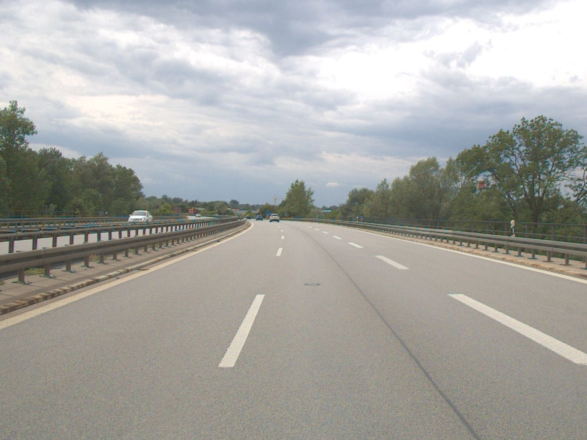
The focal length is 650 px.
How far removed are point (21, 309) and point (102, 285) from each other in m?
3.50

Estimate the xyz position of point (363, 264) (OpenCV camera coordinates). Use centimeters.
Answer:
(210, 127, 1931)

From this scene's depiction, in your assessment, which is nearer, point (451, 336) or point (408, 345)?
point (408, 345)

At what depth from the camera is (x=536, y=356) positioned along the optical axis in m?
6.80

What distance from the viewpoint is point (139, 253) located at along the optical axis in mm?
22308

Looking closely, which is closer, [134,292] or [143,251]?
[134,292]

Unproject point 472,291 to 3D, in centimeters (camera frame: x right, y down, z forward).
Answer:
(352, 134, 1262)

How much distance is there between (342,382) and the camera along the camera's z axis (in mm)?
5970

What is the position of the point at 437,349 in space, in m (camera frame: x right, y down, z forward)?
(1.62, 1.39, 7.25)

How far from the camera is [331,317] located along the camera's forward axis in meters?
9.59

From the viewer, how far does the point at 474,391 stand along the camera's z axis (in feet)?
17.8

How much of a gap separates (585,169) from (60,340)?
208 feet

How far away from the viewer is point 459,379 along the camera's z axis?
19.2 feet

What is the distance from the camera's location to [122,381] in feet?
19.6

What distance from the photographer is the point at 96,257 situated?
18.9 metres

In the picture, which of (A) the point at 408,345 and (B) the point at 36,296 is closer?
(A) the point at 408,345

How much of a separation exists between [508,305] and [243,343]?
4988 mm

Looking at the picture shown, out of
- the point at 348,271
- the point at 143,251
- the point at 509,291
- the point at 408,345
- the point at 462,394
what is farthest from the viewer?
the point at 143,251

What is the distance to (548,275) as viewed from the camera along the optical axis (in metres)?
15.4

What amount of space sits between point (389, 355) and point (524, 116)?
6406 centimetres

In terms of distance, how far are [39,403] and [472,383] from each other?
3.65m

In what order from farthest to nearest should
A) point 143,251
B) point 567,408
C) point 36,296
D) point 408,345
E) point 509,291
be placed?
1. point 143,251
2. point 509,291
3. point 36,296
4. point 408,345
5. point 567,408

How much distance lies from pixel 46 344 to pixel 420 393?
4.54m
